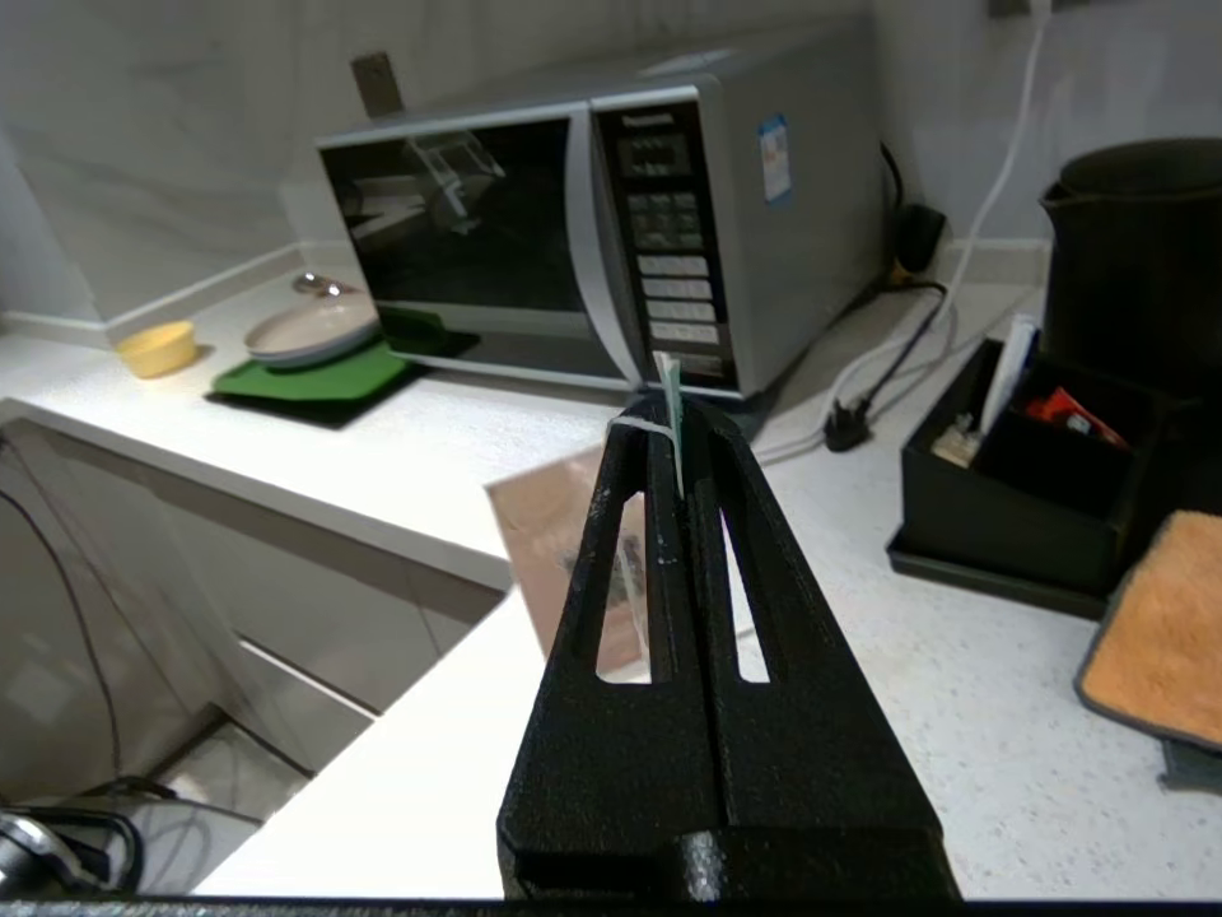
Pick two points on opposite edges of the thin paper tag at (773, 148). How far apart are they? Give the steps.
Physical span ≈ 6.3 cm
Opposite edges: (771, 118), (778, 200)
Span in pixels = √((778 - 771)² + (200 - 118)²) = 82 px
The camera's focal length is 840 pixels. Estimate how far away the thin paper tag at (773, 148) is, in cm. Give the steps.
Distance from the camera = focal length · physical span / span in pixels = 840 · 6.3 / 82 = 64.5 cm
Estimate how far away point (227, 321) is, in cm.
134.1
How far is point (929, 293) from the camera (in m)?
0.848
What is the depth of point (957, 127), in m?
0.800
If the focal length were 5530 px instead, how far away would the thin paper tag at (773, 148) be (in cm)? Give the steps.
Distance from the camera = focal length · physical span / span in pixels = 5530 · 6.3 / 82 = 424.9 cm
